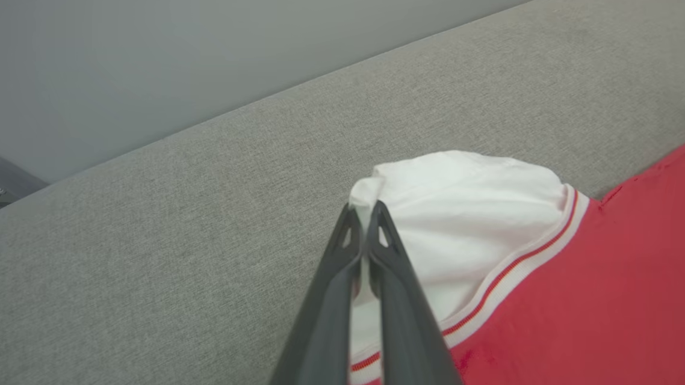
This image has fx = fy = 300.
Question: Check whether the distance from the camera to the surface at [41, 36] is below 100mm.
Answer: no

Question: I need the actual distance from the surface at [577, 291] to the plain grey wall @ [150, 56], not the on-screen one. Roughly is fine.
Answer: 492mm

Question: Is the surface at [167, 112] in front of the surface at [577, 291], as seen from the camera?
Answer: no

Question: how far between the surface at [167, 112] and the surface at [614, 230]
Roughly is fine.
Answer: 537mm

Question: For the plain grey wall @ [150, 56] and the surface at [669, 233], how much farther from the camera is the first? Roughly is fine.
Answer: 195mm

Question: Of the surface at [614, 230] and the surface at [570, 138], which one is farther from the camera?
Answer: the surface at [570, 138]

